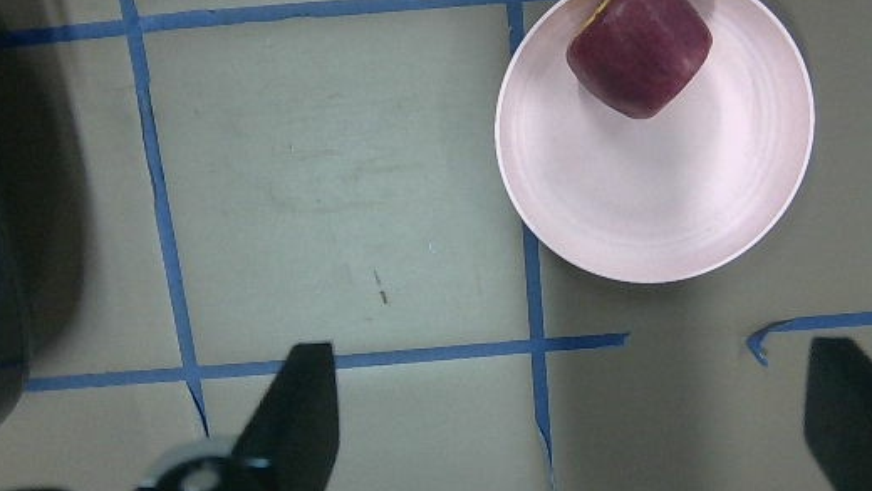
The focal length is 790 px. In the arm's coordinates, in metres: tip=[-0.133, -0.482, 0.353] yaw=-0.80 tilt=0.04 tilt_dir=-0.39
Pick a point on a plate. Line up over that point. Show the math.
Plate: pixel (658, 198)
Where the gripper would land: (523, 130)
Offset right in the image ≈ 0.086 m
Offset up in the image ≈ -0.048 m
Image right, in the arm's axes = (cos(yaw), sin(yaw)) = (cos(-0.80), sin(-0.80)) = (0.697, -0.717)
Image up, in the arm's axes = (-sin(yaw), cos(yaw)) = (0.717, 0.697)
Move = offset right × image right + offset up × image up = 0.086 × (0.697, -0.717) + (-0.048) × (0.717, 0.697) = (0.026, -0.095) m
Goal = tip + move = (-0.133, -0.482) + (0.026, -0.095) = (-0.107, -0.577) m
Length of the move = √(0.026² + (-0.095)²) = 0.098 m
Lined up to begin with (within 0.02 m)? 0.098 ≥ 0.02, so no
